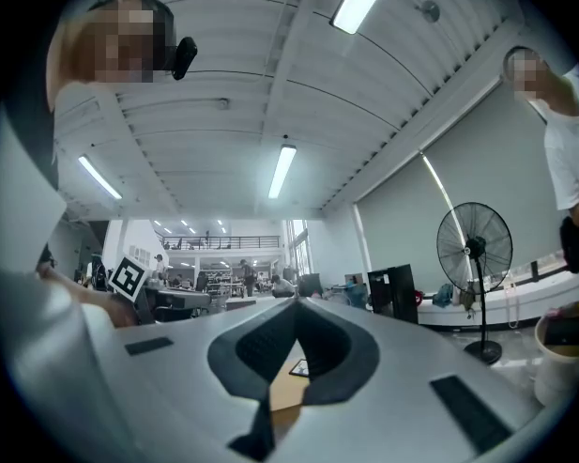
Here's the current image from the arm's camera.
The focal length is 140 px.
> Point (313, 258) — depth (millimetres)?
From the viewpoint of this photo, point (313, 258) is 4910 mm away.
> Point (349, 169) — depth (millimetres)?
From the viewpoint of this photo, point (349, 169) is 2540 mm away.
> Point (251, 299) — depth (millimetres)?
From the viewpoint of this photo, point (251, 299) is 2763 mm away.
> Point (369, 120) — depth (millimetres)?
From the viewpoint of this photo, point (369, 120) is 1498 mm away.
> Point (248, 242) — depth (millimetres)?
From the viewpoint of this photo, point (248, 242) is 6105 mm away.
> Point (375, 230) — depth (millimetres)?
From the viewpoint of this photo, point (375, 230) is 2602 mm away.
